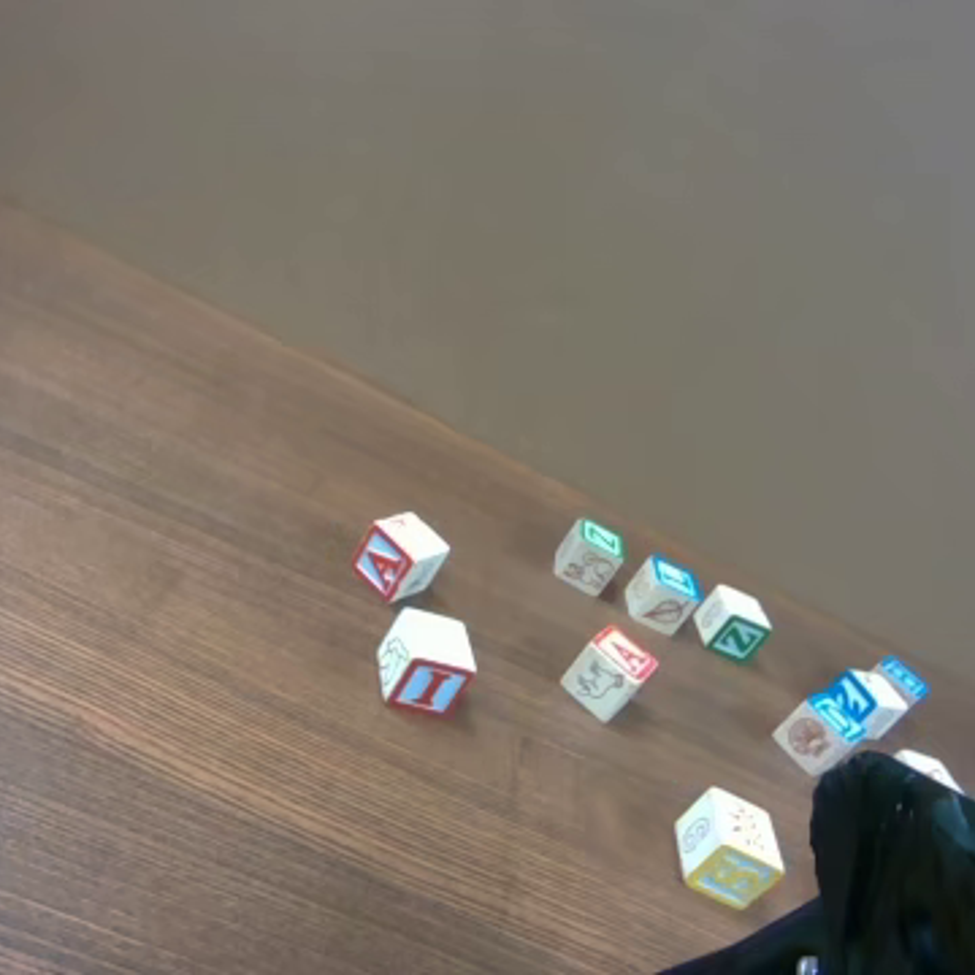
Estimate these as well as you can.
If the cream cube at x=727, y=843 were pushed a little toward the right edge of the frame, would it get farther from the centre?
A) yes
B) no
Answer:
A) yes
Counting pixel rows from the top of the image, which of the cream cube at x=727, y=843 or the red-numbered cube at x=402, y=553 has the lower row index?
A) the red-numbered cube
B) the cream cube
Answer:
A) the red-numbered cube
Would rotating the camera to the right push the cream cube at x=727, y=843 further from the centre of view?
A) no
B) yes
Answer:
A) no
